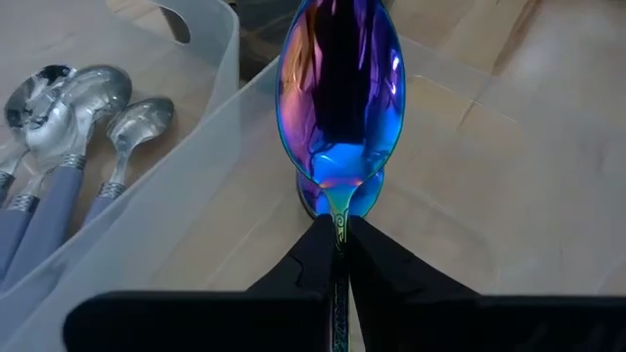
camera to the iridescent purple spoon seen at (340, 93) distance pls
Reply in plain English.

The camera is 0.099 m from the iridescent purple spoon seen at (340, 93).

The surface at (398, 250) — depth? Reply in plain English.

Estimated at 0.078 m.

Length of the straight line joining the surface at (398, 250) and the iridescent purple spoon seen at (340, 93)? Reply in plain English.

Around 0.051 m, point to point.

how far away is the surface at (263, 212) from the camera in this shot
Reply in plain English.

Maybe 0.176 m.

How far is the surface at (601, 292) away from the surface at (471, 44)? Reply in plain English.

Estimated: 0.207 m.

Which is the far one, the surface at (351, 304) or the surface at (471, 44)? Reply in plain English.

The surface at (471, 44) is the more distant one.

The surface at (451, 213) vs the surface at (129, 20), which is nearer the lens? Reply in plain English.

That would be the surface at (451, 213).

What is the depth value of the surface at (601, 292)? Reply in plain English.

That's 0.168 m.

